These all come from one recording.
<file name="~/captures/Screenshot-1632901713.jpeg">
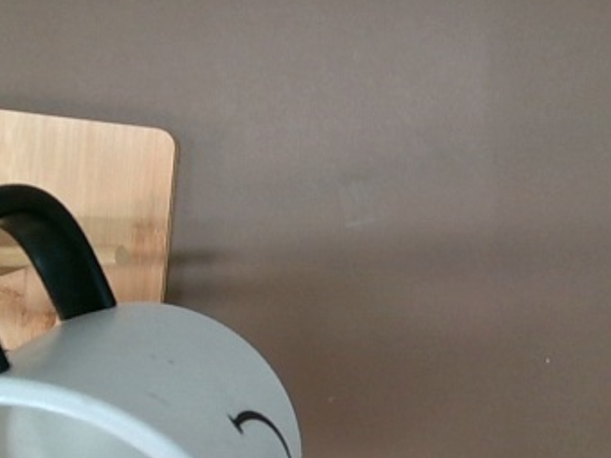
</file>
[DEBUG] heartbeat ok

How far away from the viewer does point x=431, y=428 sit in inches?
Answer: 19.2 inches
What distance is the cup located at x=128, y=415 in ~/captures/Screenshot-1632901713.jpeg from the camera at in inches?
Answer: 4.6 inches
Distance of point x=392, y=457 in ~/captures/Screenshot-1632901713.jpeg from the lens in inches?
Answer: 19.3 inches
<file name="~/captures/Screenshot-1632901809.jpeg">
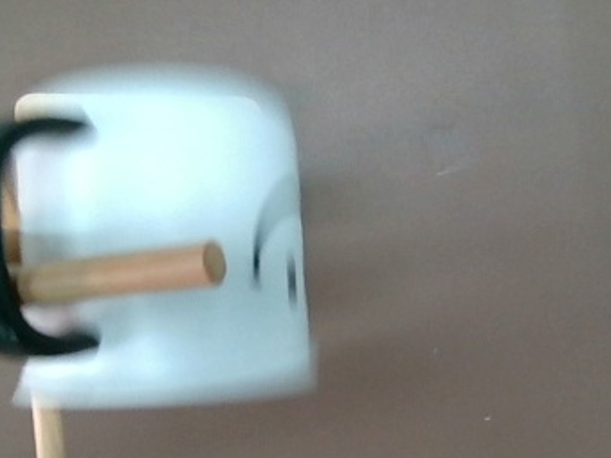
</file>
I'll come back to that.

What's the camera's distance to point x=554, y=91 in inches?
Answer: 18.7 inches
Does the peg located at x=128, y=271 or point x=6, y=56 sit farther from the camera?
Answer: point x=6, y=56
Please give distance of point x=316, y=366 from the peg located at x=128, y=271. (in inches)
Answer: 12.0 inches
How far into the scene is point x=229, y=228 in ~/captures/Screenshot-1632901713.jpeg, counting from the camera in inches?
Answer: 18.8 inches
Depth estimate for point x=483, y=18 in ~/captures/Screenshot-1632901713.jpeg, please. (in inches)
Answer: 18.5 inches
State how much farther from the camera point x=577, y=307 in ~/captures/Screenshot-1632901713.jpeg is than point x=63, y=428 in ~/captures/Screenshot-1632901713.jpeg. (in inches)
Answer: 11.6 inches
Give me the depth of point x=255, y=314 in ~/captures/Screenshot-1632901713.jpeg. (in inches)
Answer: 19.0 inches
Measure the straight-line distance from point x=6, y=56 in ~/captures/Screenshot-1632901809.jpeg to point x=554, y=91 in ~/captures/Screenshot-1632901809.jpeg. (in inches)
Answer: 14.4 inches
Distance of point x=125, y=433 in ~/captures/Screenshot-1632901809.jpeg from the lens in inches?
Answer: 19.3 inches
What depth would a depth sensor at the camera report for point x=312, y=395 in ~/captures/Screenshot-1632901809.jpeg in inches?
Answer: 19.3 inches
